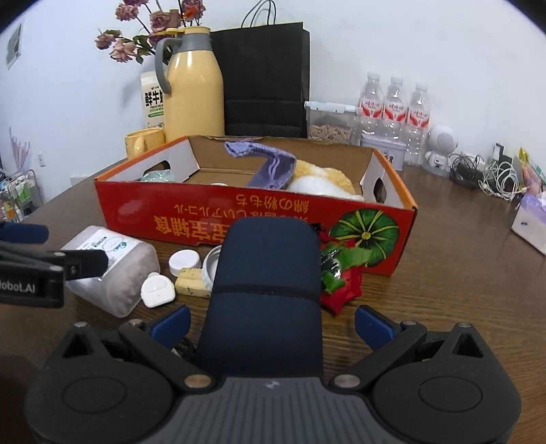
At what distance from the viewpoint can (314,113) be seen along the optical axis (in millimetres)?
502

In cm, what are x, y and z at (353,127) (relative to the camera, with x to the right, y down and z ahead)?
(17.8, -26.5, 50.2)

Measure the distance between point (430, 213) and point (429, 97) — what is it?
0.40 m

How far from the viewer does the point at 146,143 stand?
463 millimetres

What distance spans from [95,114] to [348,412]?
4.022ft

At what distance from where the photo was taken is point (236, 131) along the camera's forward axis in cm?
58.8

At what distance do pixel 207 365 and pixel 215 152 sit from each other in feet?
1.24

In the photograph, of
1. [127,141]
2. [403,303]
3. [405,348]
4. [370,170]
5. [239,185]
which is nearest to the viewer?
[405,348]

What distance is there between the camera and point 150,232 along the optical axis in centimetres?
25.0

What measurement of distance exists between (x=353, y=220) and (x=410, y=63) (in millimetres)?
591

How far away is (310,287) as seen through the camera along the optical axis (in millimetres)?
153

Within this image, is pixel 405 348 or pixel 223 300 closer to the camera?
pixel 405 348

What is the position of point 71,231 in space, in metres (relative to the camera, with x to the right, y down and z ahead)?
(-0.289, -0.022, 0.277)

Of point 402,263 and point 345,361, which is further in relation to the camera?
point 402,263

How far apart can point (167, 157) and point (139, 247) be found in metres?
0.23

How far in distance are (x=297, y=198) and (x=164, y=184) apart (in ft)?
0.39

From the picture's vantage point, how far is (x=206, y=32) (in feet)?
1.26

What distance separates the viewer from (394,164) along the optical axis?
505mm

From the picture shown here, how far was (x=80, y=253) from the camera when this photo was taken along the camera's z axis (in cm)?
12.5

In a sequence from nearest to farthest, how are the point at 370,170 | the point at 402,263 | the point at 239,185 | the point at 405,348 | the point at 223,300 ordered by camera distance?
the point at 405,348
the point at 223,300
the point at 402,263
the point at 370,170
the point at 239,185

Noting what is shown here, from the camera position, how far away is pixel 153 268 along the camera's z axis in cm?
19.5

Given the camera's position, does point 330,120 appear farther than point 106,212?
Yes

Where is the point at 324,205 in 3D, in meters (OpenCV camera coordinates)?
(0.038, -0.032, 0.190)
